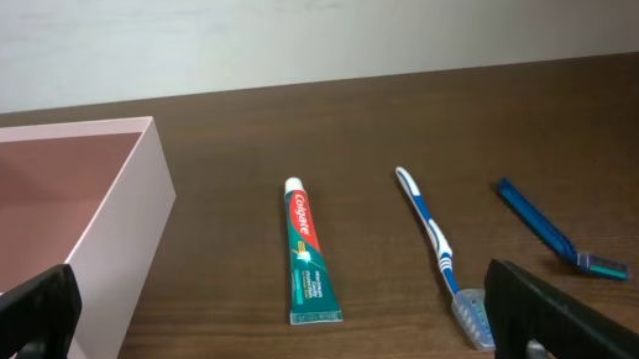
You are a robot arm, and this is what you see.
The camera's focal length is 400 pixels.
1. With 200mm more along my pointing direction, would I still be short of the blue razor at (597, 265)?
no
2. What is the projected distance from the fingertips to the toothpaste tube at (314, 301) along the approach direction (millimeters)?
around 130mm
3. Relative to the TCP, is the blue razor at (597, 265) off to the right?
yes
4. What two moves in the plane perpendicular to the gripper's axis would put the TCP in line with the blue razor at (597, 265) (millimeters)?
223mm to the right, 121mm down
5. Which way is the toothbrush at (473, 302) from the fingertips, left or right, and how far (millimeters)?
45mm to the right
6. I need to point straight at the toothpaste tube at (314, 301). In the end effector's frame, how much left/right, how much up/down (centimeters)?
2.9cm to the right, 14.3cm down
